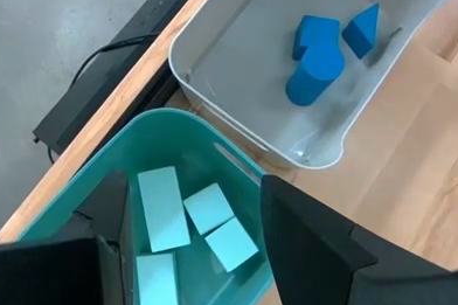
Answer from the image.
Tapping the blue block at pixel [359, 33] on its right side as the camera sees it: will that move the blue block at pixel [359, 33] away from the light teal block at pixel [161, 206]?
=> No
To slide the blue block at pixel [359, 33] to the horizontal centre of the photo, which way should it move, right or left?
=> Left
